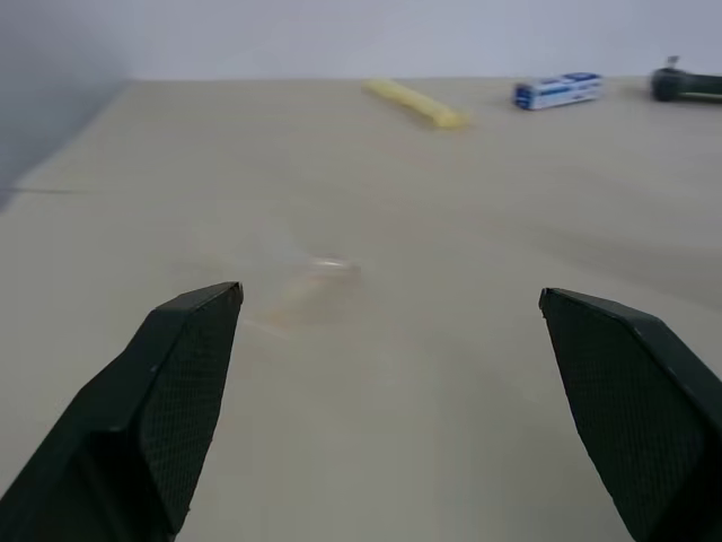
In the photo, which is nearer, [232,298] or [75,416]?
[75,416]

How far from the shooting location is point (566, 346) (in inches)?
3.60

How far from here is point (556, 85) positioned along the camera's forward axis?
61.8 centimetres

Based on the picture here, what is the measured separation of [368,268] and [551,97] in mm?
498

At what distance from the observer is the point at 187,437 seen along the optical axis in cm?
7.0

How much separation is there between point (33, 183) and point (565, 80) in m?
0.66

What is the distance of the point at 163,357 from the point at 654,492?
0.07 m

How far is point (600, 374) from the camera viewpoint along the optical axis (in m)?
0.08

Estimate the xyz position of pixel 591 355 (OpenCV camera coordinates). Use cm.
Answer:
(4.3, 1.5, 8.2)

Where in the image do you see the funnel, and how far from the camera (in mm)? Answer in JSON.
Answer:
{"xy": [322, 283], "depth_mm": 263}

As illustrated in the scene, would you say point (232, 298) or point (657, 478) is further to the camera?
point (232, 298)

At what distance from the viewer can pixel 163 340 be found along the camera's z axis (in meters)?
0.07

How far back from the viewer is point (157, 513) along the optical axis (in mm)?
63

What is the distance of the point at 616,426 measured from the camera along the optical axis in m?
0.07

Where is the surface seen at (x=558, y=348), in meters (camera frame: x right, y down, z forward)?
(0.043, 0.016, 0.095)

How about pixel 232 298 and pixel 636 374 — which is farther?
pixel 232 298

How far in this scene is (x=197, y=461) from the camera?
74mm
